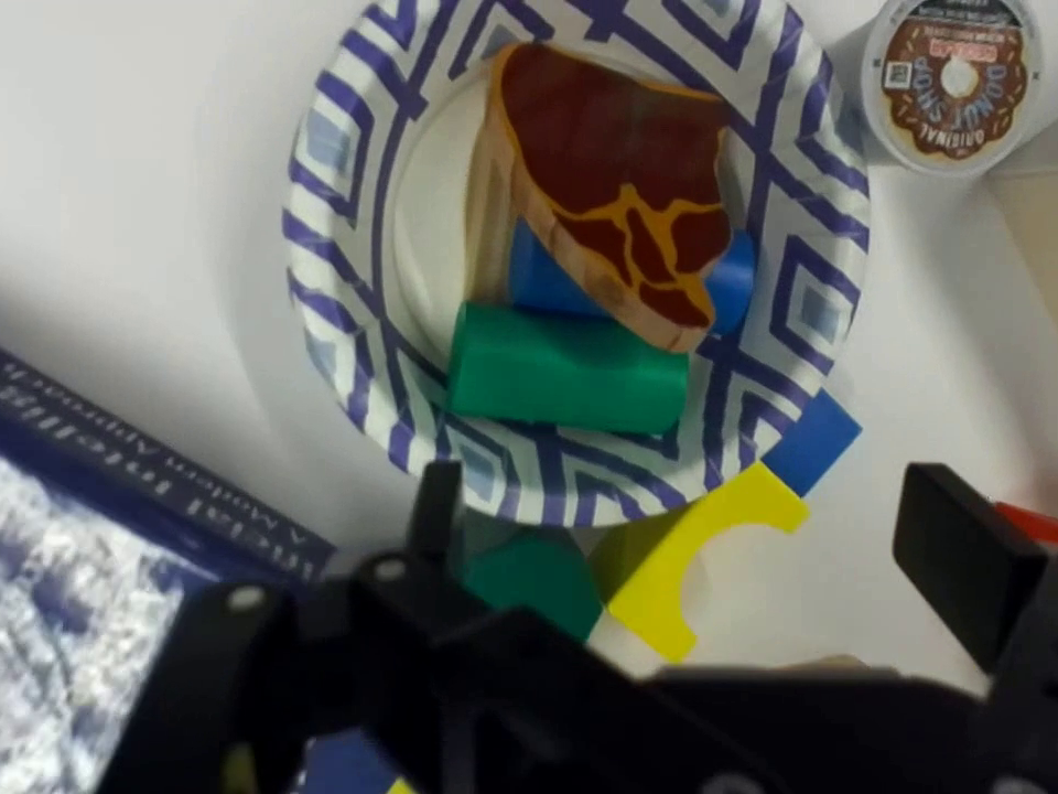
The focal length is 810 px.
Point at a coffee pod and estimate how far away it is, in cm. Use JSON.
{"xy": [954, 82], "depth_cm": 20.5}
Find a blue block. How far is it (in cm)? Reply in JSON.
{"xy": [544, 279], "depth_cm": 21.4}
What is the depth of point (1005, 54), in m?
0.206
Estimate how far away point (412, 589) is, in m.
0.111
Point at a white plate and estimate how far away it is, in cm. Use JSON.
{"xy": [332, 222], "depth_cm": 19.8}
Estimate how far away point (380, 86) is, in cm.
19.8
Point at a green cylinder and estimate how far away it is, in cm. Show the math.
Pixel: (569, 369)
Edge pixels: (451, 357), (687, 384)
Size in pixels = √((687 − 451)² + (384 − 357)²) = 238 px
Actual size ≈ 6.5 cm
Depth = focal length × actual size / size in pixels = 810 × 6.5 / 238 = 22.1 cm
